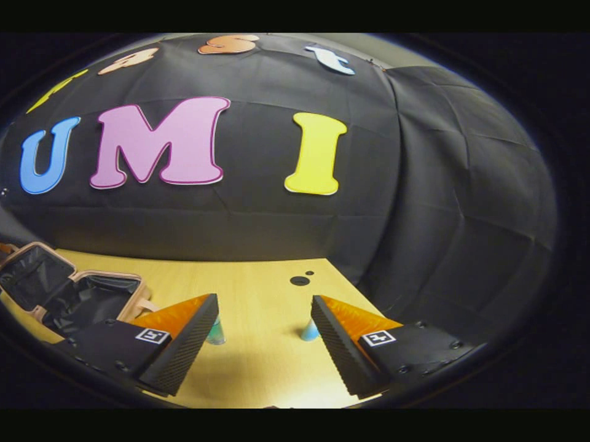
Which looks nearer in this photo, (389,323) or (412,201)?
(389,323)

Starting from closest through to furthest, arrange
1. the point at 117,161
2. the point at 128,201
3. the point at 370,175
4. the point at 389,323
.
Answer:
the point at 389,323
the point at 117,161
the point at 128,201
the point at 370,175

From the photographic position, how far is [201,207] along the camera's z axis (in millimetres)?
416

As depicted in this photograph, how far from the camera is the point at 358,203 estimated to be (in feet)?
1.897

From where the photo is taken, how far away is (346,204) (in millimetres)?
562

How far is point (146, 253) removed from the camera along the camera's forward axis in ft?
1.405

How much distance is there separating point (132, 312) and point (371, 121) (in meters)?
0.812

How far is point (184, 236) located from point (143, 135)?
339 mm

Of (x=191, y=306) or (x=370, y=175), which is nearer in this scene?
(x=191, y=306)

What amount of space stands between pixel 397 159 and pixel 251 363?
0.769 metres

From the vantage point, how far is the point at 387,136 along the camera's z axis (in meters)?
0.502

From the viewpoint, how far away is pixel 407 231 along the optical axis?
0.633 m

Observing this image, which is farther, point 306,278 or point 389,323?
point 306,278

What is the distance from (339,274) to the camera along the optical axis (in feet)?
1.789

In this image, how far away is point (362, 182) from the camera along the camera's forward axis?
543 millimetres

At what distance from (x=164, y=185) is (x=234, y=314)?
0.370 metres

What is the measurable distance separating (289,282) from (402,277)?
51.5 centimetres

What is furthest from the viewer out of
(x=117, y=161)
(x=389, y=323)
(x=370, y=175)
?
(x=370, y=175)

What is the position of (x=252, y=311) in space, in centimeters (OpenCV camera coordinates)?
(-8.3, 21.5, 33.9)

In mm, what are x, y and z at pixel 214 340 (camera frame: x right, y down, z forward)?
(-122, 221, 219)

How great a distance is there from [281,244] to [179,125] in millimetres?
466

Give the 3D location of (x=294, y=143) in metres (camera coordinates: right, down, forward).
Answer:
(0.007, -0.213, 0.415)

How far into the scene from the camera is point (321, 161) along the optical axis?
0.460 m
